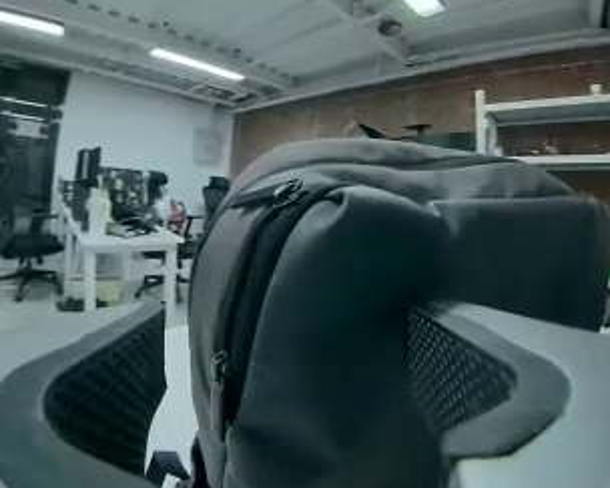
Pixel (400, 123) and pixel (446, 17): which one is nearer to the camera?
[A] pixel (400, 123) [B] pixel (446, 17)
[B]

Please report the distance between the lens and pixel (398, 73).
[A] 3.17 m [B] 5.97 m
[A]

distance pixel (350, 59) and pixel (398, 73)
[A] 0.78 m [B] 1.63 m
[A]

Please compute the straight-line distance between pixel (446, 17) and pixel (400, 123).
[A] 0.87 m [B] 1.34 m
[B]

